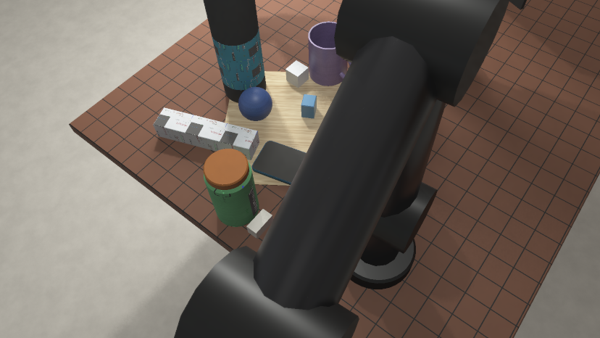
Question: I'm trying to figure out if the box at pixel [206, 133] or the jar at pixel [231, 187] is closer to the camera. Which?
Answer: jar

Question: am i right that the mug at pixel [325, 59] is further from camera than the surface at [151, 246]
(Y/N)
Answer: N

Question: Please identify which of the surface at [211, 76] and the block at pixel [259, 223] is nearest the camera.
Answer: block at pixel [259, 223]

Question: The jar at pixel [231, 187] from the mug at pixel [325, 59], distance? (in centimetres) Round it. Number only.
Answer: 36

